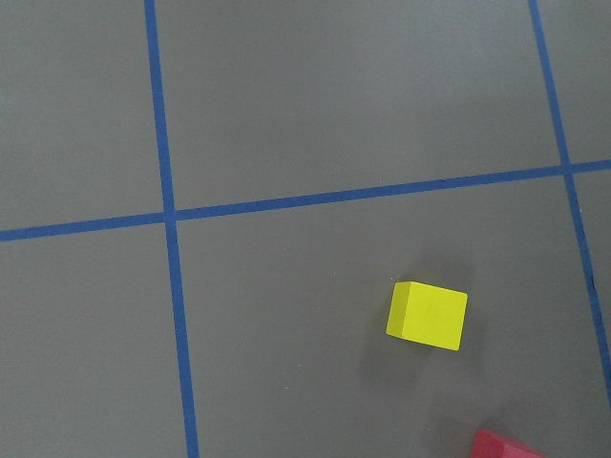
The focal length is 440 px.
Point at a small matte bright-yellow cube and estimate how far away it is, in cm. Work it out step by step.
Position in the image: (427, 314)
Edges: (391, 306), (463, 322)
Apparent size = √((463 − 391)² + (322 − 306)²) = 74 px
Actual size ≈ 6.2 cm
Distance from the camera = focal length × actual size / apparent size = 440 × 6.2 / 74 = 36.9 cm
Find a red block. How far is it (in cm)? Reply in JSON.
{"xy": [501, 444], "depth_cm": 37.5}
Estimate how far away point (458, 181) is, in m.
0.446
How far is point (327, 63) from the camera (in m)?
0.445
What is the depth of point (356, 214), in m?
0.430
